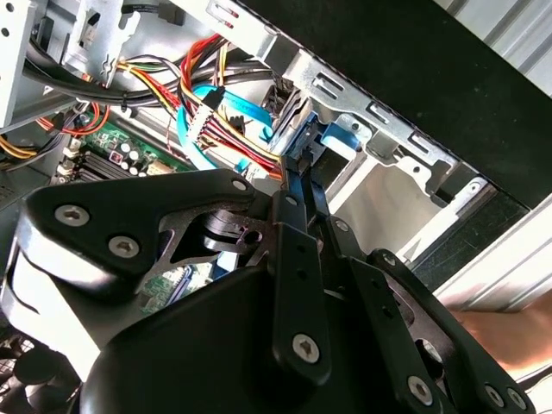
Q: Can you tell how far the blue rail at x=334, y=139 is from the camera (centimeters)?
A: 14.7 centimetres
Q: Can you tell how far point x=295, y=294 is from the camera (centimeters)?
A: 7.7 centimetres
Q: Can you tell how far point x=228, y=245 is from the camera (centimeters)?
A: 11.0 centimetres
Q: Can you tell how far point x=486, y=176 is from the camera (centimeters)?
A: 13.9 centimetres
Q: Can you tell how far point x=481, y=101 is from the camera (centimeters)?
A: 12.6 centimetres
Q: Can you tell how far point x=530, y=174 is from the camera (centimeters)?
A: 13.8 centimetres
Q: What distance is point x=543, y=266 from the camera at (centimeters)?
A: 36.4 centimetres
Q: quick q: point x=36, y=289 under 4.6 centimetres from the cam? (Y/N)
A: N
